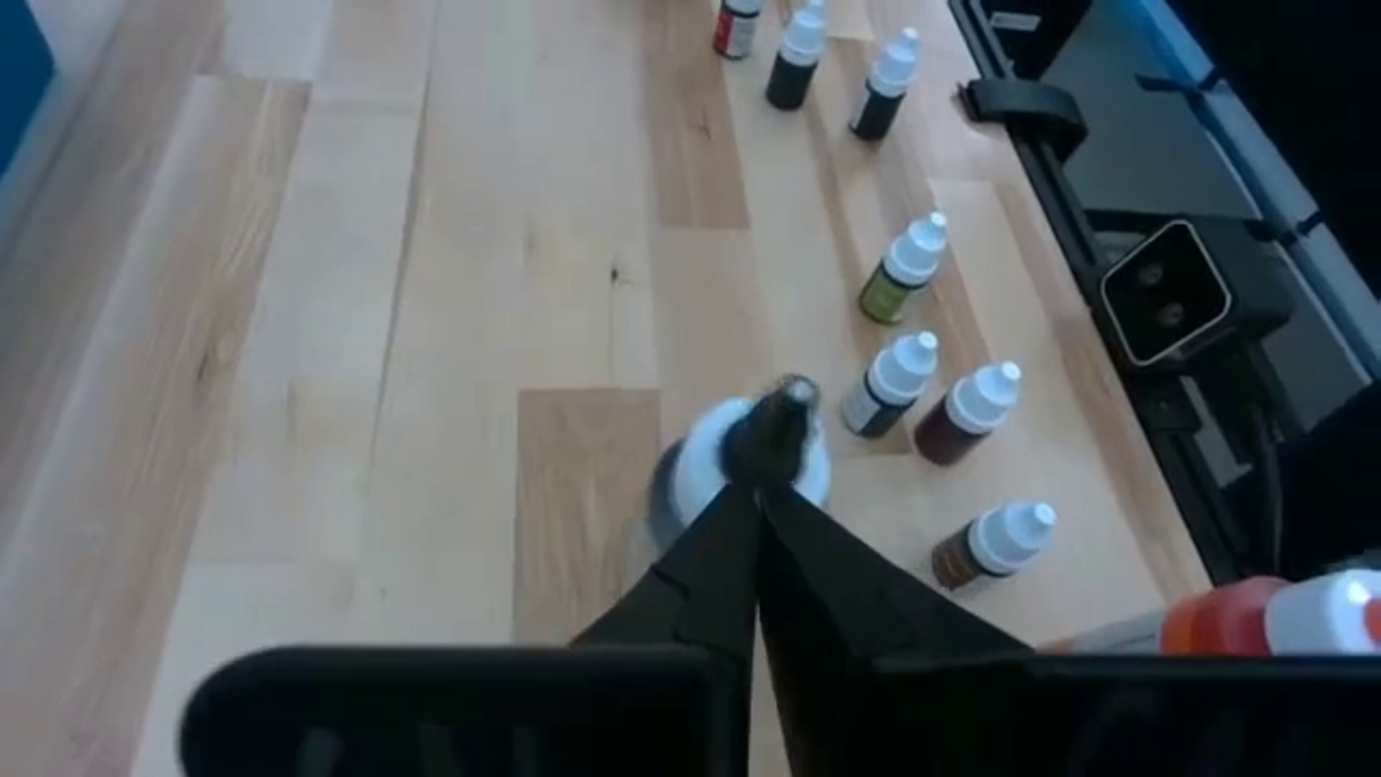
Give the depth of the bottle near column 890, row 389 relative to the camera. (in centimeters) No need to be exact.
22
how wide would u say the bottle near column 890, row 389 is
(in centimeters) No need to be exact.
2
